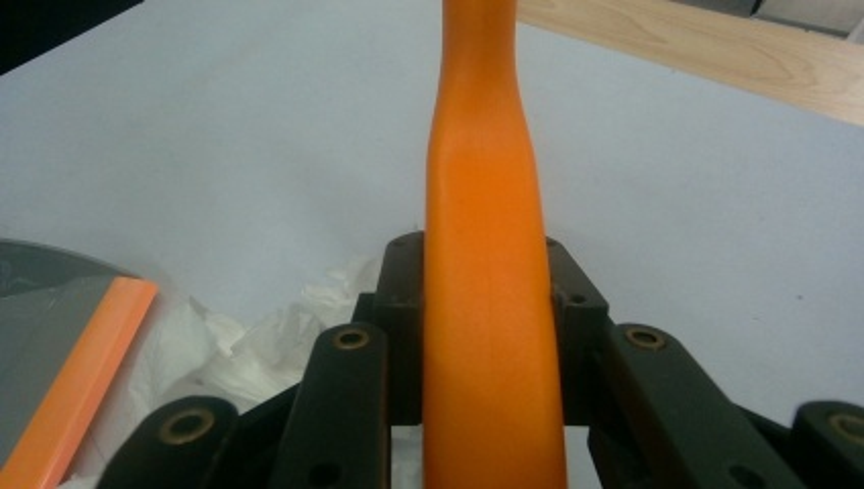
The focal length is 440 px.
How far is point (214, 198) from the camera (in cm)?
22.3
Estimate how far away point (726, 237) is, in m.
0.172
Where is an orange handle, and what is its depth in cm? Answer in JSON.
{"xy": [494, 432], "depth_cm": 6.7}
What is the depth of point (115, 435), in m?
0.160
